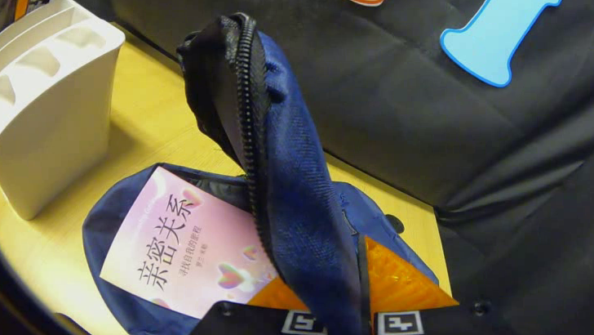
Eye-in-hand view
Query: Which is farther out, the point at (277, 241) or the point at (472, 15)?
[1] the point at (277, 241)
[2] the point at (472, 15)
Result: 2
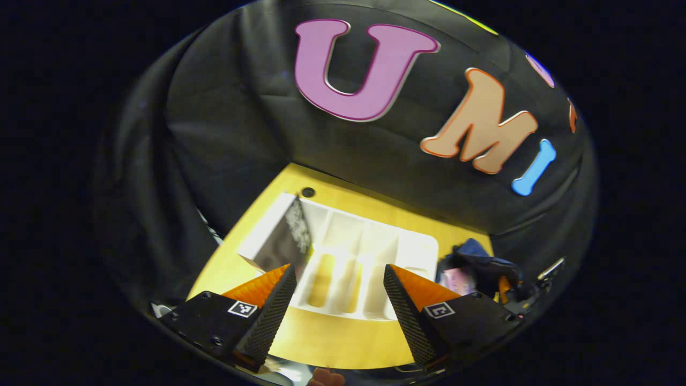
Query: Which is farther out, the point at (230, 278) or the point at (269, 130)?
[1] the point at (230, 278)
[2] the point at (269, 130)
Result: 2
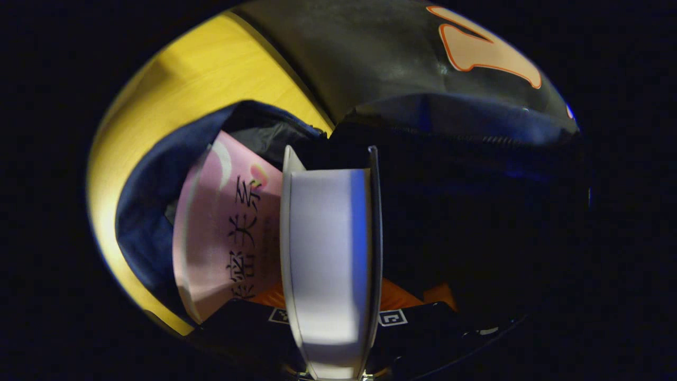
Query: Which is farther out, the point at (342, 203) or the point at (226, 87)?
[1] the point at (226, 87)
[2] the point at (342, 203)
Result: 1
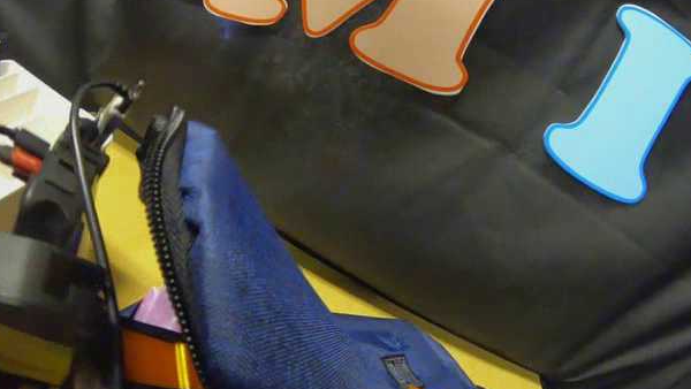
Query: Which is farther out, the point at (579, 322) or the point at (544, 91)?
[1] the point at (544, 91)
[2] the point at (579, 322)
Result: 2
